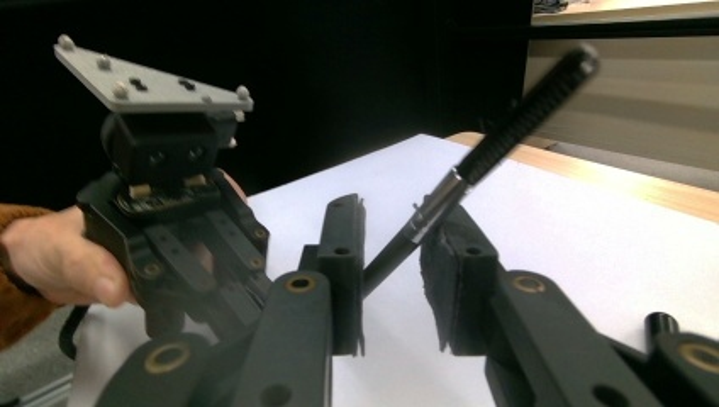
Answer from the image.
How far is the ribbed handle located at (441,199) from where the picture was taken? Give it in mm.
Around 85 mm.
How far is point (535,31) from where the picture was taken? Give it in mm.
Around 1103 mm.
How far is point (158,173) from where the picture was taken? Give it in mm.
Around 178 mm.
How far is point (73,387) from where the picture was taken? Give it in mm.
Around 264 mm.
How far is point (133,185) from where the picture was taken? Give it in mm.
Around 174 mm.
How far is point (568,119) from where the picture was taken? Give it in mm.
Around 1480 mm.
